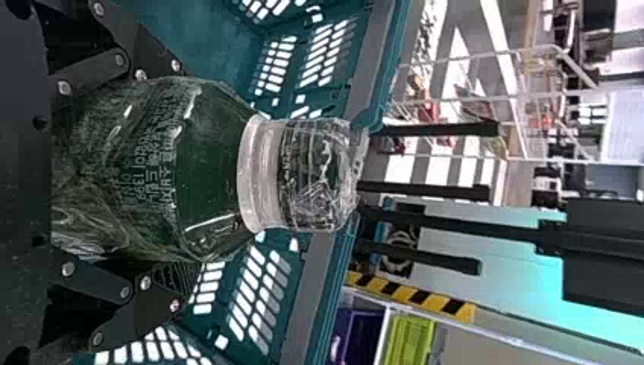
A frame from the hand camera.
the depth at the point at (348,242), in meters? 0.305
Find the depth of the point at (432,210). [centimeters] 205.1
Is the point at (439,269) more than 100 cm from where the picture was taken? yes
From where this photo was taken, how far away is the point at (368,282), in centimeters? 212.6
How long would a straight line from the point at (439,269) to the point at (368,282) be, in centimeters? 45.9
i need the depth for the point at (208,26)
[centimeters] 44.2
